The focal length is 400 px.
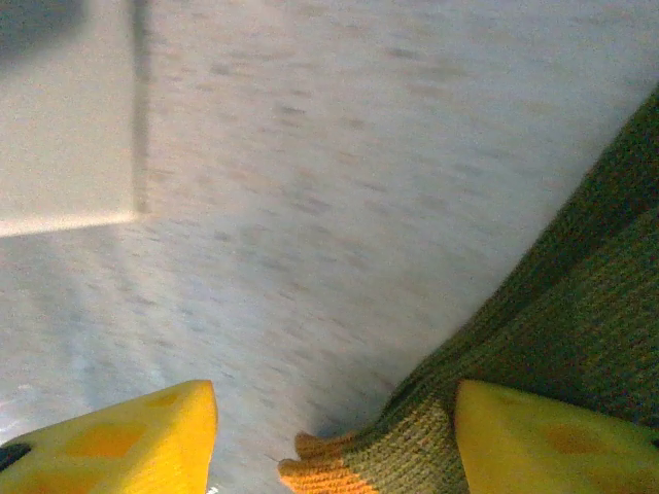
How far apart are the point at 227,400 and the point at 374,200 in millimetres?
95

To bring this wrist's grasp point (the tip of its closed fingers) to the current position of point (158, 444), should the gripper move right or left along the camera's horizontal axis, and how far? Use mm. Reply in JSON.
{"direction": "left", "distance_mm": 30}

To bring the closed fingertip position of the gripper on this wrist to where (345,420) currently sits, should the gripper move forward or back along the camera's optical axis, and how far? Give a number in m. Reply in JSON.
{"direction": "forward", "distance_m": 0.025}

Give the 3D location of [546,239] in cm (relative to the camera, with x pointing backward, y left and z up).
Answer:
(-8.2, -4.4, 0.2)

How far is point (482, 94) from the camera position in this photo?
0.09 meters

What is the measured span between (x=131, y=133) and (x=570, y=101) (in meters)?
0.14

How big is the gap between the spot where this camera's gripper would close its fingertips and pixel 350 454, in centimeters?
2.6

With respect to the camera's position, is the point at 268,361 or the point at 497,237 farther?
the point at 268,361

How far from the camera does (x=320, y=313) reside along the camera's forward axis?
0.12m

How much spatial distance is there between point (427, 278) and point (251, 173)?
0.06 meters

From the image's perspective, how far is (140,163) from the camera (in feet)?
0.49

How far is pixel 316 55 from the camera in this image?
0.10 meters

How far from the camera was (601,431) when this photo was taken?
66 mm

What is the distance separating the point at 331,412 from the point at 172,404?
0.06m

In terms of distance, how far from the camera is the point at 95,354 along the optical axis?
196 millimetres

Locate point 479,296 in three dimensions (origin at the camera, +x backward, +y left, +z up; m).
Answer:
(-0.092, -0.034, -0.010)

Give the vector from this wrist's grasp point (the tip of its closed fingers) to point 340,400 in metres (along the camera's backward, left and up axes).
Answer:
(-0.025, -0.001, -0.009)

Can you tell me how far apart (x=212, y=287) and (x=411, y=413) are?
7.9cm

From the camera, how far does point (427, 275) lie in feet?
0.32

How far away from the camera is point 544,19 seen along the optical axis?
0.08 m

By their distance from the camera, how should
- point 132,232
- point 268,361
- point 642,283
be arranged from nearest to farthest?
point 642,283 < point 268,361 < point 132,232

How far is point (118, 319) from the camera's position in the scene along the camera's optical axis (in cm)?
17.9

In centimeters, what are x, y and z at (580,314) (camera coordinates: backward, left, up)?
(-7.7, -4.8, -1.2)

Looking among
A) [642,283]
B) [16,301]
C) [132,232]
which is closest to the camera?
[642,283]

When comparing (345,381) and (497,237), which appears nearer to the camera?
(497,237)
